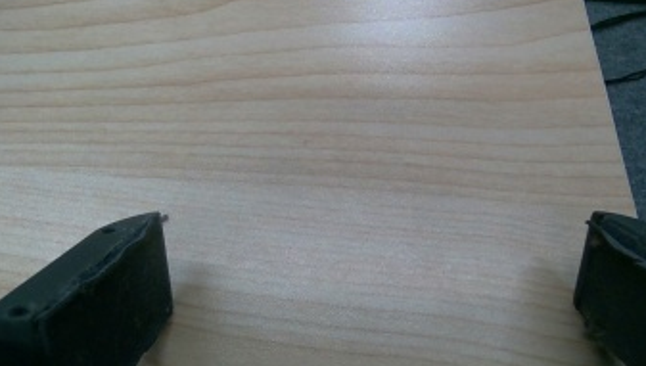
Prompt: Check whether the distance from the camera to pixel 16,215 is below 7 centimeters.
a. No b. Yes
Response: a.

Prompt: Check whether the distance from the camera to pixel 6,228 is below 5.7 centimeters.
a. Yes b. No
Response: b.

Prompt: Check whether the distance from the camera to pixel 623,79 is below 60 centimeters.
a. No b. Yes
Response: a.

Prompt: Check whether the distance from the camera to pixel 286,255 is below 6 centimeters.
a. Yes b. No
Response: b.

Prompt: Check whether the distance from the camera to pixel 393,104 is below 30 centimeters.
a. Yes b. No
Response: a.

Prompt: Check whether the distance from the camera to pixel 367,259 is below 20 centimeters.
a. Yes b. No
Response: a.

